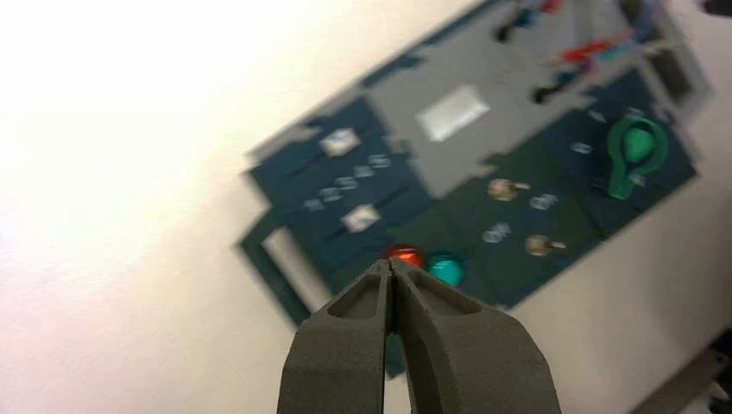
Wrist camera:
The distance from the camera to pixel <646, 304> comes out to 390 mm.
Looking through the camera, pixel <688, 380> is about 411 mm away.
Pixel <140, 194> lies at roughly 349 mm from the camera.
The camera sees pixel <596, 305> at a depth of 385 mm.
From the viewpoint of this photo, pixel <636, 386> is 397 mm away.
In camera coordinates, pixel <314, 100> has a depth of 358 mm.
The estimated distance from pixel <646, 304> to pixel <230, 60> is 488 mm.
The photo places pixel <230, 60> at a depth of 350 mm.
